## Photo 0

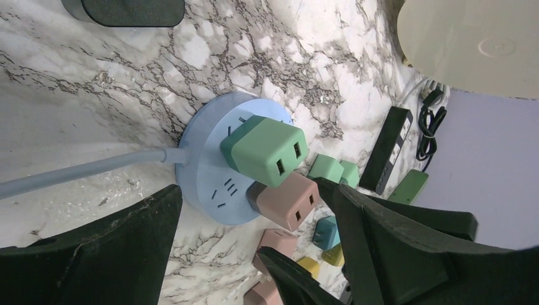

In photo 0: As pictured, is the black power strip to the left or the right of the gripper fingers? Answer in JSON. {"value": "right"}
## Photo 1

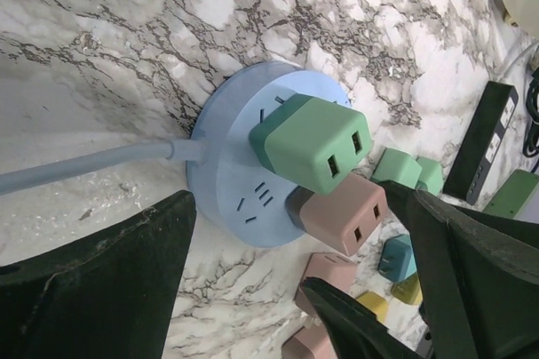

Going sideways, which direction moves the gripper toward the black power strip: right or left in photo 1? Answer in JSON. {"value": "right"}
